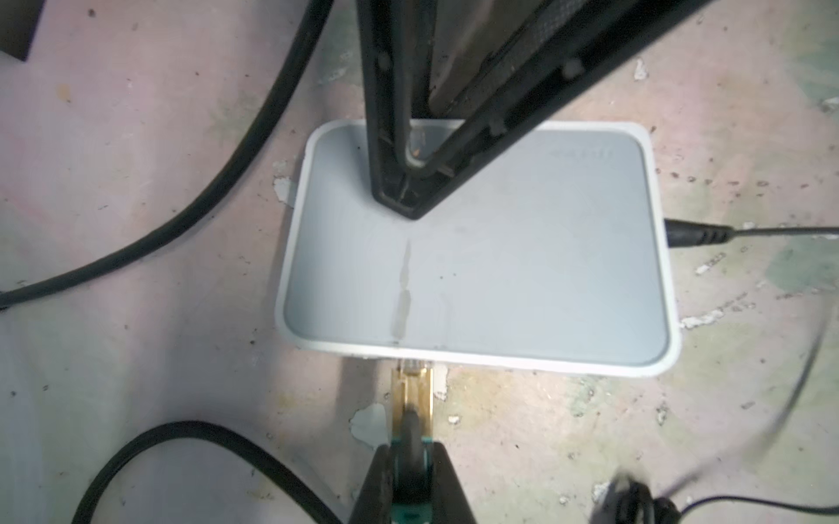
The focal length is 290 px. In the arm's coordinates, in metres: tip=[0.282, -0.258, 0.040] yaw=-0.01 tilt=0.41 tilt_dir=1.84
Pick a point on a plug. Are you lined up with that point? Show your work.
Plug: pixel (411, 394)
Going straight down, the gripper lands at: (406, 455)
Offset right in the image ≈ 0.002 m
Offset up in the image ≈ 0.018 m
Image right, in the arm's axes = (cos(yaw), sin(yaw)) = (cos(-0.01), sin(-0.01)) = (1.000, -0.010)
Image up, in the arm's axes = (-sin(yaw), cos(yaw)) = (0.010, 1.000)
Move = offset right × image right + offset up × image up = 0.002 × (1.000, -0.010) + 0.018 × (0.010, 1.000) = (0.002, 0.018) m
New position = tip + move = (0.282, -0.258) + (0.002, 0.018) = (0.284, -0.240) m
Distance to move = √(0.002² + 0.018²) = 0.018 m
Lined up (within 0.02 m)? 0.018 < 0.02, so yes
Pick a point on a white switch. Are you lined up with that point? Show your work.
White switch: pixel (476, 253)
Going straight down, the gripper lands at: (406, 455)
Offset right in the image ≈ 0.022 m
Offset up in the image ≈ 0.059 m
Image right, in the arm's axes = (cos(yaw), sin(yaw)) = (cos(-0.01), sin(-0.01)) = (1.000, -0.010)
Image up, in the arm's axes = (-sin(yaw), cos(yaw)) = (0.010, 1.000)
Move = offset right × image right + offset up × image up = 0.022 × (1.000, -0.010) + 0.059 × (0.010, 1.000) = (0.023, 0.059) m
New position = tip + move = (0.282, -0.258) + (0.023, 0.059) = (0.305, -0.199) m
Distance to move = √(0.023² + 0.059²) = 0.063 m
Lined up (within 0.02 m)? 0.063 ≥ 0.02, so no
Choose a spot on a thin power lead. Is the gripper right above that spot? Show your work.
Thin power lead: pixel (695, 234)
Going straight down, the gripper lands at: (406, 455)
Offset right in the image ≈ 0.101 m
Offset up in the image ≈ 0.067 m
Image right, in the arm's axes = (cos(yaw), sin(yaw)) = (cos(-0.01), sin(-0.01)) = (1.000, -0.010)
Image up, in the arm's axes = (-sin(yaw), cos(yaw)) = (0.010, 1.000)
Move = offset right × image right + offset up × image up = 0.101 × (1.000, -0.010) + 0.067 × (0.010, 1.000) = (0.102, 0.066) m
New position = tip + move = (0.282, -0.258) + (0.102, 0.066) = (0.384, -0.192) m
Distance to move = √(0.102² + 0.066²) = 0.121 m
Lined up (within 0.02 m)? 0.121 ≥ 0.02, so no
